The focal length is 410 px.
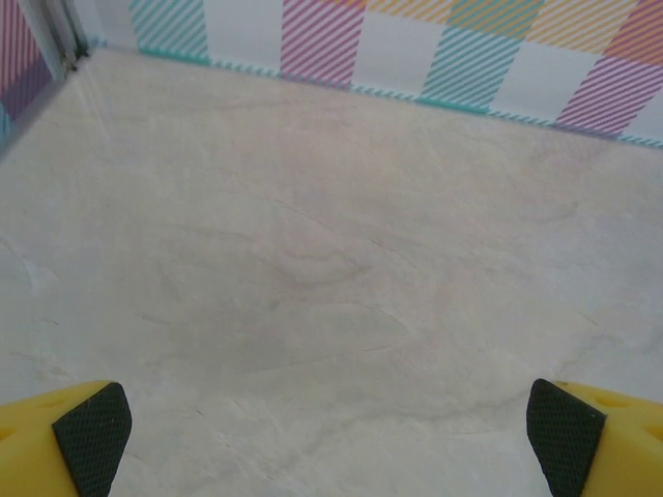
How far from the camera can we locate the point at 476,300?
330mm

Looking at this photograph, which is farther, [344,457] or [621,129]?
[621,129]

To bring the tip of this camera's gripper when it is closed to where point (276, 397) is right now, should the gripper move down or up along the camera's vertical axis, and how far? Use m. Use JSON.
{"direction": "down", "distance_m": 0.062}

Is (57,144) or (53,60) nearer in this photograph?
(57,144)

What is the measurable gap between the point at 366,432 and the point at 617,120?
49.5cm

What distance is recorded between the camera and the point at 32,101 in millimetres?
429

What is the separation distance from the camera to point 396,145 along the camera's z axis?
0.43 metres

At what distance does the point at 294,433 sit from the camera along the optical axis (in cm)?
25.6

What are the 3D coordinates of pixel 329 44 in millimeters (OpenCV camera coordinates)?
(5, -233, 458)

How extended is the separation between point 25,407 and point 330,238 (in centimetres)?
28.2

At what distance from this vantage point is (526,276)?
0.35 metres

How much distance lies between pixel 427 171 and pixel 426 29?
0.16 m

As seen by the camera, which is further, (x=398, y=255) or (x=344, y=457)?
(x=398, y=255)

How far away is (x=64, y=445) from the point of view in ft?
0.23

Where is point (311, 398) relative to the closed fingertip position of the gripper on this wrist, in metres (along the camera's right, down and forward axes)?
(-0.010, 0.063, 0.177)

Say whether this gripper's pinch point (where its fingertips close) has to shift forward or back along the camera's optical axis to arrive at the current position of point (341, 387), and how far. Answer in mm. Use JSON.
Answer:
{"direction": "forward", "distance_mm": 183}

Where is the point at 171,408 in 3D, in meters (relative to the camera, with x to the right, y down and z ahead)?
(-0.097, 0.100, 0.255)

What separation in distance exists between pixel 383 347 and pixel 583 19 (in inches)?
15.59

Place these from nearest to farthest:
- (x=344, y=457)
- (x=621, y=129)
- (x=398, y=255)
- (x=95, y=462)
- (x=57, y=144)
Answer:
(x=95, y=462), (x=344, y=457), (x=398, y=255), (x=57, y=144), (x=621, y=129)

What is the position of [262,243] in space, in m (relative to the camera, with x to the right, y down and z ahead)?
(-0.052, -0.005, 0.335)

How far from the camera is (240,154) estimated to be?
1.284 feet

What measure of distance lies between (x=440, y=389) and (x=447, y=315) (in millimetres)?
60

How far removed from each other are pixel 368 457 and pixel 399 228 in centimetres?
18.9

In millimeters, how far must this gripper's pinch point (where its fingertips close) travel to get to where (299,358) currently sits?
197

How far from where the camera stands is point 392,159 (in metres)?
0.41

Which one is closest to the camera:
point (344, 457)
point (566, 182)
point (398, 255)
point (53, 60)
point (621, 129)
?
point (344, 457)

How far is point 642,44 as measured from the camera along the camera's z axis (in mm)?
425
